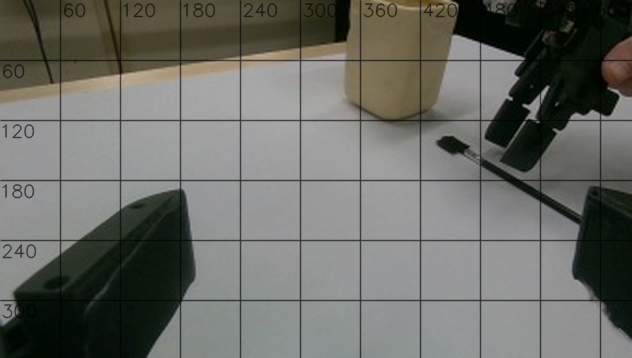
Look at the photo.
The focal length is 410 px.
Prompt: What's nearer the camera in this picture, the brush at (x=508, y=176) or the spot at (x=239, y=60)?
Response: brush at (x=508, y=176)

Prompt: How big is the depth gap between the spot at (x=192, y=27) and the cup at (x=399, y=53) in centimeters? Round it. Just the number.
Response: 116

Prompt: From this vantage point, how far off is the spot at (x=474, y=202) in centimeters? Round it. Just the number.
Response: 30

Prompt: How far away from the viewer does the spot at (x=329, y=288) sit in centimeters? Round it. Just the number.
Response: 22

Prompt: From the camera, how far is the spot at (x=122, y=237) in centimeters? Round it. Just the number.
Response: 7

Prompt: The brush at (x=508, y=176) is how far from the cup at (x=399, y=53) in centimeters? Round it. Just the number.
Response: 14

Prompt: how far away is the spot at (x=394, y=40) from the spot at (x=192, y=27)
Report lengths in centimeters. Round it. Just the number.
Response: 135

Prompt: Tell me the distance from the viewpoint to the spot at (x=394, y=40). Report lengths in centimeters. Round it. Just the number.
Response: 35

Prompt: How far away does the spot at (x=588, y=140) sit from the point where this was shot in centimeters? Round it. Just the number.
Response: 40

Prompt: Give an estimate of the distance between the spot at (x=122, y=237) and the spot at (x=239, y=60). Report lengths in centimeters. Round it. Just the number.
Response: 55

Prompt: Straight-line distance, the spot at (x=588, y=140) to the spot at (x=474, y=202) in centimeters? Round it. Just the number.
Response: 20

